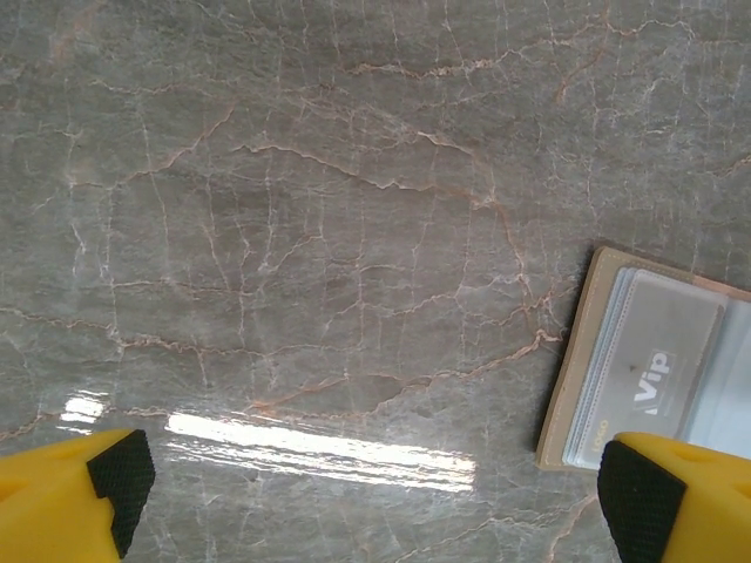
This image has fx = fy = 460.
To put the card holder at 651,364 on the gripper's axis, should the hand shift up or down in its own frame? Down
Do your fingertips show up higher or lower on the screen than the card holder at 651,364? Lower
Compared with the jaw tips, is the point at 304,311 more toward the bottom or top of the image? Top
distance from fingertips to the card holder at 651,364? About 176 millimetres
